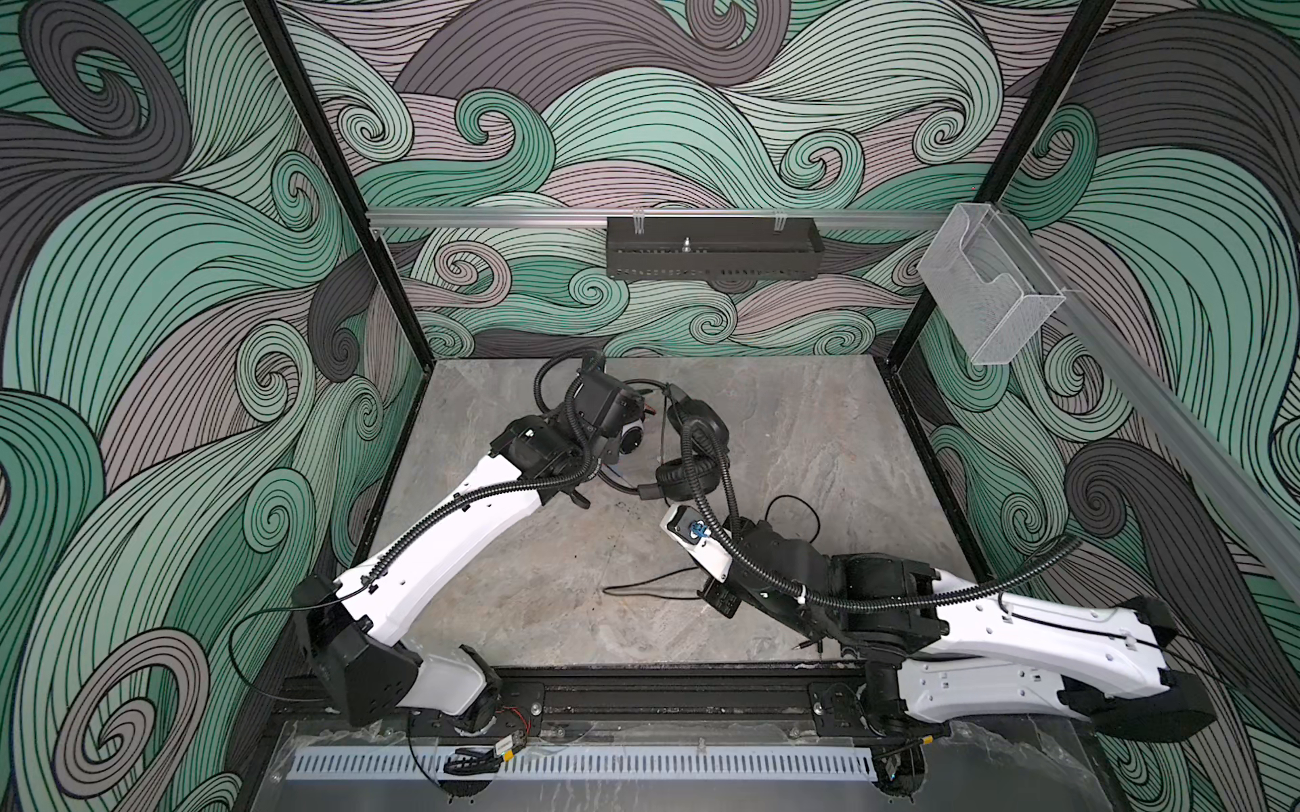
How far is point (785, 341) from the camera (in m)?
1.258
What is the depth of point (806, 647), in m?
0.810
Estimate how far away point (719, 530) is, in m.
0.407
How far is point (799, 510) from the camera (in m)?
0.976
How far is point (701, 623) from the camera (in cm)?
83.7
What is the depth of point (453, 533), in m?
0.443
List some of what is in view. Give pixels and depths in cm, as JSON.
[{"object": "black base rail", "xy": [678, 693], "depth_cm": 76.9}]
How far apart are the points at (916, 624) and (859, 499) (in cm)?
61.1
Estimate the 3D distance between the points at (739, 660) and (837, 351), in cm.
81.2
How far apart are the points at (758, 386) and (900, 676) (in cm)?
68.7
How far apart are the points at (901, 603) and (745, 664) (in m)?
0.475
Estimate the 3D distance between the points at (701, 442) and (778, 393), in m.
0.542
